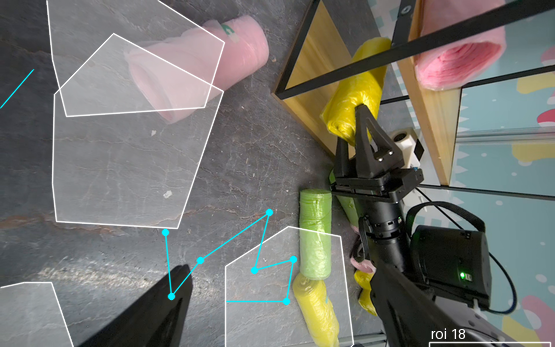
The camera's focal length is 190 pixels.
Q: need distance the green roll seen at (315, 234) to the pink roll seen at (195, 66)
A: 10.3 in
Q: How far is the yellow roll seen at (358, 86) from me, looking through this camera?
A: 9.1 in
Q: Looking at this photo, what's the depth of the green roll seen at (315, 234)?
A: 12.1 in
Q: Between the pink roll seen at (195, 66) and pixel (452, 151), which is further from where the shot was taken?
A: pixel (452, 151)
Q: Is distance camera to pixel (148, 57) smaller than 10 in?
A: yes
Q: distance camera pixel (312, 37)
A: 12.8 in
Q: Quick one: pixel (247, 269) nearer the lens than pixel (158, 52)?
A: no
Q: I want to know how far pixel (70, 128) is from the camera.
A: 6.0 in
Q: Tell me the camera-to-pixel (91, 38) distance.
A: 6.3 in
